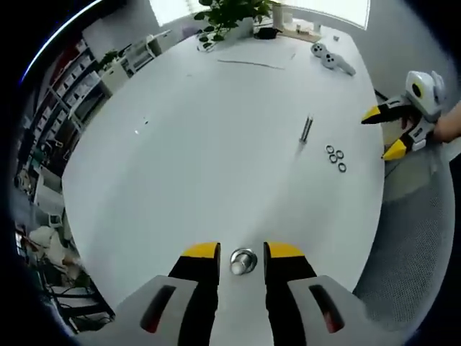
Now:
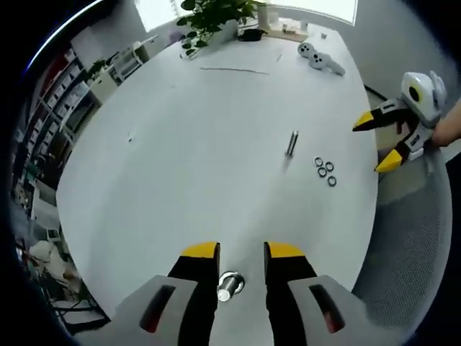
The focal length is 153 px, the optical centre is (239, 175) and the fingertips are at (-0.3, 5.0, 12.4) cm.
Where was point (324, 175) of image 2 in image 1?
[334, 161]
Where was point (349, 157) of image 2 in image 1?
[358, 147]
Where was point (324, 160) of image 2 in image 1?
[335, 148]
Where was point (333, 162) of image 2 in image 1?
[343, 151]
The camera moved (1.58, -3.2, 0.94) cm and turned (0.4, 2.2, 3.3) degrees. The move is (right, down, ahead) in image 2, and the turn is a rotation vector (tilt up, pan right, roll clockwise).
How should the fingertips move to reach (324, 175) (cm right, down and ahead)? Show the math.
In image 1: (334, 161)
Lens distortion: too large to triangulate
Depth: about 23.6 cm
Right of the camera: about 14.7 cm
Down from the camera: about -0.1 cm
From the fingertips = (right, down, depth) - fingertips = (14.7, -0.1, 23.6) - (-0.3, 5.0, 12.4) = (15.0, -5.1, 11.2) cm
Between the fingers? no
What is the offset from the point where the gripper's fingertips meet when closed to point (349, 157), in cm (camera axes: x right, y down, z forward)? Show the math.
In image 1: (358, 147)
Lens distortion: too large to triangulate
Depth: about 24.2 cm
Right of the camera: about 21.7 cm
Down from the camera: about -3.6 cm
From the fingertips = (right, down, depth) - fingertips = (21.7, -3.6, 24.2) - (-0.3, 5.0, 12.4) = (22.0, -8.6, 11.8) cm
Between the fingers? no
